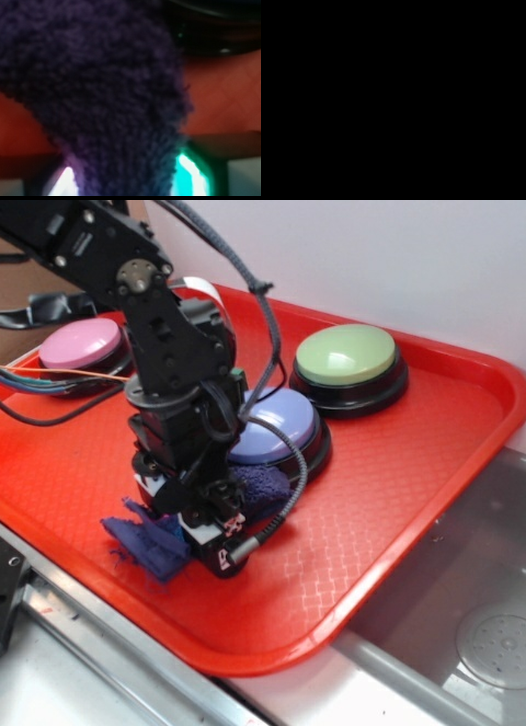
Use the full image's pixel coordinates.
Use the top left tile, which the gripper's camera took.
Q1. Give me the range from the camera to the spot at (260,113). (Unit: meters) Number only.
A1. 0.078

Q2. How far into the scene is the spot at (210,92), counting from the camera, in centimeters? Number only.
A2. 7.6

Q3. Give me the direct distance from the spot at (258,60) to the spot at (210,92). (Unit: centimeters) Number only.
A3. 2.3

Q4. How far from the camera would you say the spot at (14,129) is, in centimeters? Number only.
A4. 7.3

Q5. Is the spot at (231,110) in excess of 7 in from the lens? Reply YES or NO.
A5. NO

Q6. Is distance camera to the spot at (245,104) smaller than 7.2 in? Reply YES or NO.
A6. YES

